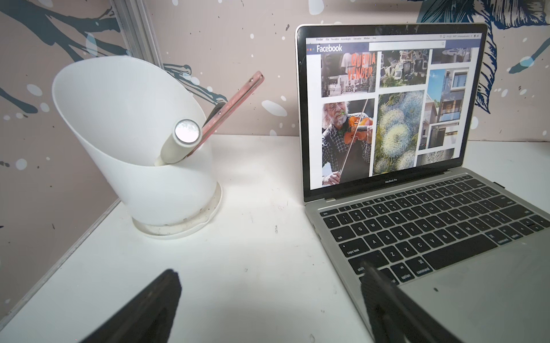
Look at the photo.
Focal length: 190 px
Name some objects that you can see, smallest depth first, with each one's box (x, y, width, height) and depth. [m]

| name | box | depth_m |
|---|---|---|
| pink smartphone | [186, 71, 78, 86] | 0.206 |
| white plastic pot | [52, 56, 165, 170] | 0.229 |
| white saucer | [132, 183, 91, 57] | 0.238 |
| silver laptop | [296, 24, 254, 318] | 0.270 |

